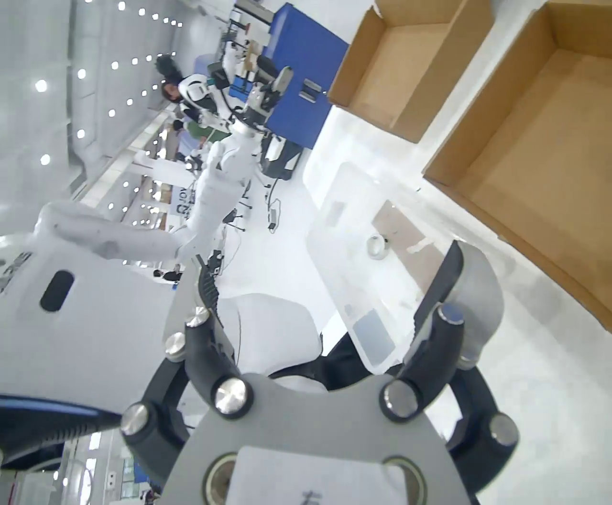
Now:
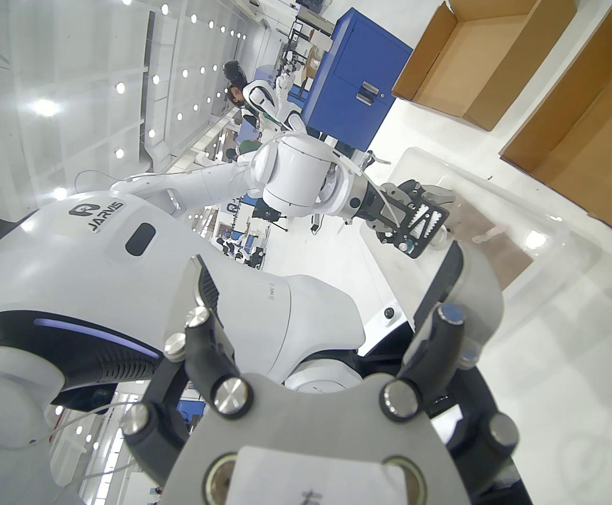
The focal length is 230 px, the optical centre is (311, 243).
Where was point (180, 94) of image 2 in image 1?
[111, 88]
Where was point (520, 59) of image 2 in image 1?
[441, 73]
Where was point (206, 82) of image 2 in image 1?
[140, 74]
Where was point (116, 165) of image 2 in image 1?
[43, 172]
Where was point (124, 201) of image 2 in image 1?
[34, 248]
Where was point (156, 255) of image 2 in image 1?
[77, 305]
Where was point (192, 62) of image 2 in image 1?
[123, 53]
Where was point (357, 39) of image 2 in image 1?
[295, 35]
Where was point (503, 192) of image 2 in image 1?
[430, 204]
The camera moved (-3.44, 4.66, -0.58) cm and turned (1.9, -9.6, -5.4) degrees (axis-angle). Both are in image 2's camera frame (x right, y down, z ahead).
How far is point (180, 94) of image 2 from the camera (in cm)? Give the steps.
Same point in image 1: (111, 88)
Lens distortion: too large to triangulate
Depth ≈ 530.6 cm
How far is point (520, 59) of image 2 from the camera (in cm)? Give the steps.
Same point in image 1: (441, 73)
Lens distortion: too large to triangulate
Depth ≈ 31.1 cm
